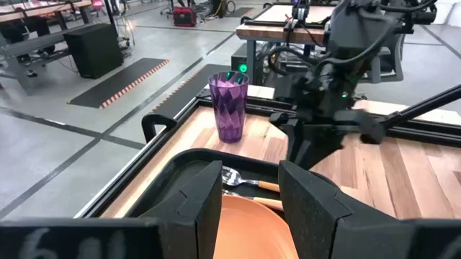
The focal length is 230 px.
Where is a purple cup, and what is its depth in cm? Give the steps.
Position in the image: (227, 83)
Opposite edges: (228, 72), (228, 142)
Size in pixels = 142 − 72 = 70 px
Physical size ≈ 17.0 cm
Distance from the camera = focal length × physical size ÷ size in pixels = 230 × 17.0 ÷ 70 = 55.9 cm
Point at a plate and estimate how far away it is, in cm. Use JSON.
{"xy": [253, 237], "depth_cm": 37.2}
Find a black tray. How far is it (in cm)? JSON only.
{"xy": [188, 162], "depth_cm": 52.5}
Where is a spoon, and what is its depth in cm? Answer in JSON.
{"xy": [233, 180], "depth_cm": 46.8}
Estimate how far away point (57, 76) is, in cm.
318.7
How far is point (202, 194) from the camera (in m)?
0.071
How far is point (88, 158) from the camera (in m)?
1.827
